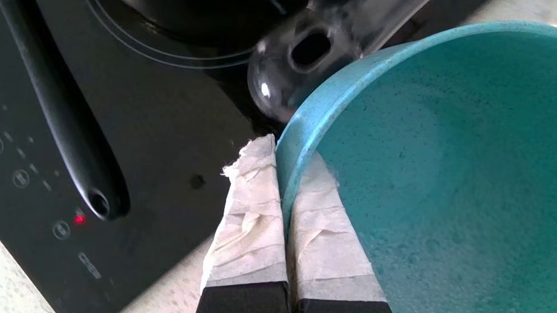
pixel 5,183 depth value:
267 millimeters.
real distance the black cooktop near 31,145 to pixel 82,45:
83 millimeters.
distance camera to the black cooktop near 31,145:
267 millimeters.
